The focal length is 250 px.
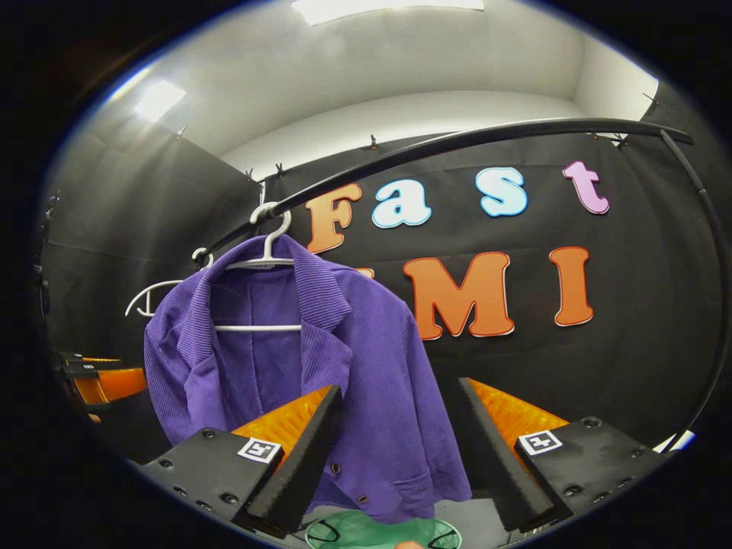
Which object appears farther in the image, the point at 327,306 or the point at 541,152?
the point at 541,152

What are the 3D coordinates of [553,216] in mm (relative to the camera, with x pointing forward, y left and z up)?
(678, -677, 251)

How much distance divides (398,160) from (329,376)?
0.962 feet

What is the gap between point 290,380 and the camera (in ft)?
1.044

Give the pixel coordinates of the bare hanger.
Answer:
(150, 297)

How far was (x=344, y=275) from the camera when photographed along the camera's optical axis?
344 millimetres

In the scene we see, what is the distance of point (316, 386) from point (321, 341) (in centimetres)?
6.5

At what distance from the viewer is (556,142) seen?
27.92 inches

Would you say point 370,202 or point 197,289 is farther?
point 370,202

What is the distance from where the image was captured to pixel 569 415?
20.05 inches

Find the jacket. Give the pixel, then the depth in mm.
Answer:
(360,366), 314 mm

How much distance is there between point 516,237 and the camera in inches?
28.66

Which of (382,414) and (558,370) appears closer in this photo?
(382,414)

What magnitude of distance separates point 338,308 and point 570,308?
29.94 inches

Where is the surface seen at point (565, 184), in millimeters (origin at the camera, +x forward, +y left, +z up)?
(671, -780, 425)

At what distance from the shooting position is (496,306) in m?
0.705

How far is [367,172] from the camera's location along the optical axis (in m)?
0.258

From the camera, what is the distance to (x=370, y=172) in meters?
0.257

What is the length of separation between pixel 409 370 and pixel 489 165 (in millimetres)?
962
